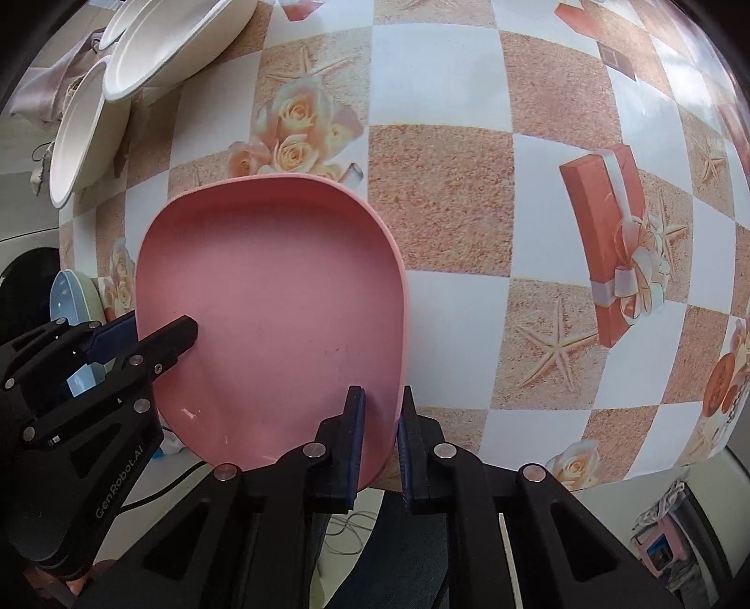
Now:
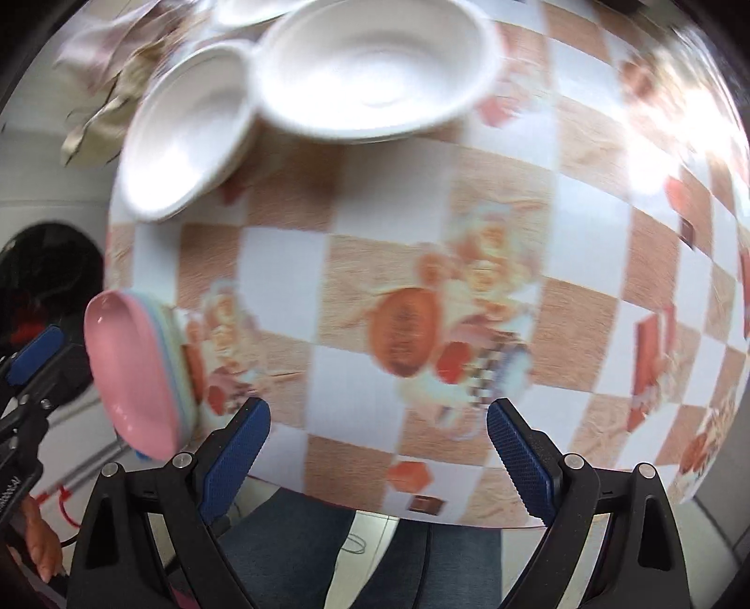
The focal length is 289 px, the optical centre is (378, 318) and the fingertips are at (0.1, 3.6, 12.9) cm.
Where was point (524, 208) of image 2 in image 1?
[333, 70]
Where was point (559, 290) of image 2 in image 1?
[400, 136]
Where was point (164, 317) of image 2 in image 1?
[90, 287]
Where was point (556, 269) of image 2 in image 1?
[386, 113]
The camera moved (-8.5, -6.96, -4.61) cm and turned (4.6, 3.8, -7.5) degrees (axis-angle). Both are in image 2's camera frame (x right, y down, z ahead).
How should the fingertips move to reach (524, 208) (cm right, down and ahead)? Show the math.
In image 1: (333, 70)
Lens distortion: too large to triangulate
Depth by eye ≈ 17.6 cm
Right of the camera ≈ 10.4 cm
Down from the camera ≈ -7.9 cm
Offset = (right, down, depth) - fingertips = (10.4, -7.9, 17.6) - (0.1, 3.6, 12.9) = (10.3, -11.5, 4.7) cm
Between the fingers? no
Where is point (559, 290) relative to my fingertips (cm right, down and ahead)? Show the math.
In image 1: (400, 136)
Lens distortion: too large to triangulate
Depth by eye ≈ 18.3 cm
Right of the camera ≈ 13.5 cm
Down from the camera ≈ -2.1 cm
Offset = (right, down, depth) - fingertips = (13.5, -2.1, 18.3) - (0.1, 3.6, 12.9) = (13.4, -5.7, 5.4) cm
Between the fingers? no
